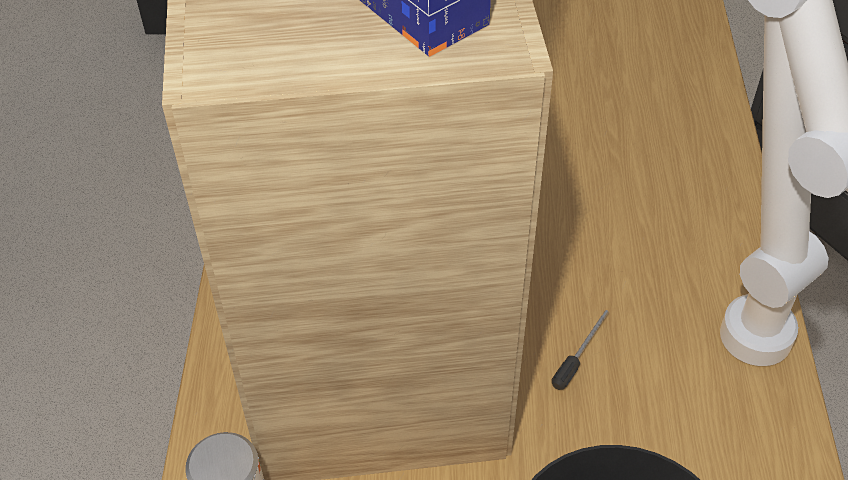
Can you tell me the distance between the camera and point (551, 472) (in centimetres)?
98.5

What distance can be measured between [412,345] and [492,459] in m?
0.236

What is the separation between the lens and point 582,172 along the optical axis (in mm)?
1368

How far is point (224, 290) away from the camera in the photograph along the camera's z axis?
0.840 m

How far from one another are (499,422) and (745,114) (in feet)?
2.062

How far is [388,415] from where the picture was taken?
101.3 centimetres

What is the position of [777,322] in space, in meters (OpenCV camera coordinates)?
(0.376, 0.088, 1.139)

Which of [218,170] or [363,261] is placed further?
[363,261]

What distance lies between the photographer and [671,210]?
4.346 ft

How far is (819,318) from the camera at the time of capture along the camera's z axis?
1999mm

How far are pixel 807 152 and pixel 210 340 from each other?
66.3cm

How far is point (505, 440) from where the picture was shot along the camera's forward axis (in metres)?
1.077

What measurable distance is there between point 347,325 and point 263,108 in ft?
0.833

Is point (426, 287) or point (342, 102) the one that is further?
point (426, 287)

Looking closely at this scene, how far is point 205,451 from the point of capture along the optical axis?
97.9cm

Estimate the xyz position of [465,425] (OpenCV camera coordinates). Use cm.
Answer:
(4.0, 18.1, 104.5)

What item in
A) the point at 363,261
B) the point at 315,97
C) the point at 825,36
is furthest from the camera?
the point at 825,36

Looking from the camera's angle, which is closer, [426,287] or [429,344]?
[426,287]

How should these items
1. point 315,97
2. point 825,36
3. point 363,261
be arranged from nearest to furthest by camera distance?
point 315,97 → point 363,261 → point 825,36

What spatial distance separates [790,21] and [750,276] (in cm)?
30.0

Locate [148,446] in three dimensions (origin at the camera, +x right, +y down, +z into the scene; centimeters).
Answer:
(-47.3, 35.4, 183.9)

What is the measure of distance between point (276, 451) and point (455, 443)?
17.7 cm

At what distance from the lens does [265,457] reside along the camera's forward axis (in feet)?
3.432
